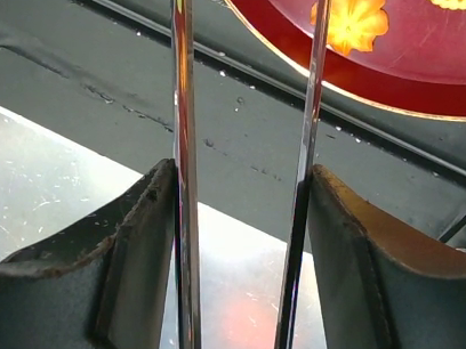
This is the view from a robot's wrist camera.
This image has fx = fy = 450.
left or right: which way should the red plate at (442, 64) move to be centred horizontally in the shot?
left

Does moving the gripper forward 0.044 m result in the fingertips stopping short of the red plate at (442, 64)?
yes

